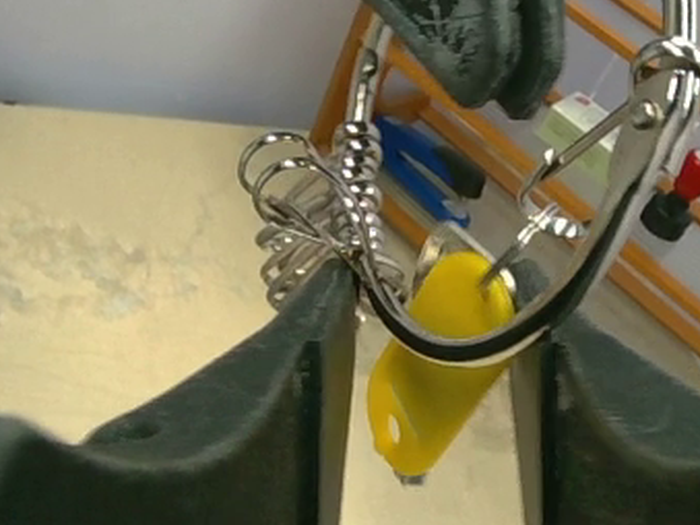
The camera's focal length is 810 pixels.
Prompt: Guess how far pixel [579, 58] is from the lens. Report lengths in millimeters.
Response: ~952 mm

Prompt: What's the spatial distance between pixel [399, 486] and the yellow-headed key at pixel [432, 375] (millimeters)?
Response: ~489 mm

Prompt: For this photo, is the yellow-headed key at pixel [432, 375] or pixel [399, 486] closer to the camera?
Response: the yellow-headed key at pixel [432, 375]

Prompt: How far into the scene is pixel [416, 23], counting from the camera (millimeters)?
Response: ~133 mm

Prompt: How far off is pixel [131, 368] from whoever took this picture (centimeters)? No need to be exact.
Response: ~61 cm

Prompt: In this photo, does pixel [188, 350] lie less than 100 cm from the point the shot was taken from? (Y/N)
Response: Y

